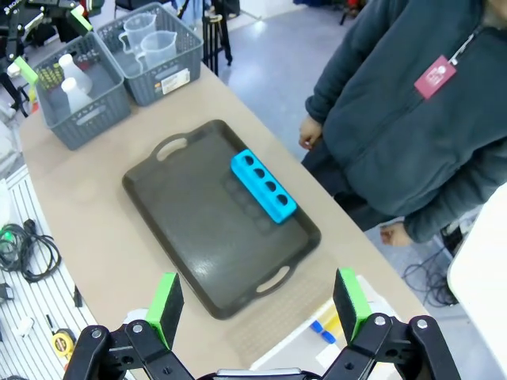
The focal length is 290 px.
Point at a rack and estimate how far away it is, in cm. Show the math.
Position in the image: (262, 184)
Opposite edges: (236, 155), (289, 217)
Span in the image = sqrt((289 - 236)**2 + (217 - 155)**2) = 82 px
True span ~ 17.4 cm
Depth = focal length * true span / span in the image = 290 * 17.4 / 82 = 61.5 cm
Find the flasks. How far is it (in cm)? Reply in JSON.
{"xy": [71, 82], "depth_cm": 56.3}
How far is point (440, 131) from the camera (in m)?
0.458
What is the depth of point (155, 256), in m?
0.579
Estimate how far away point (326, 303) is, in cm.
56.7
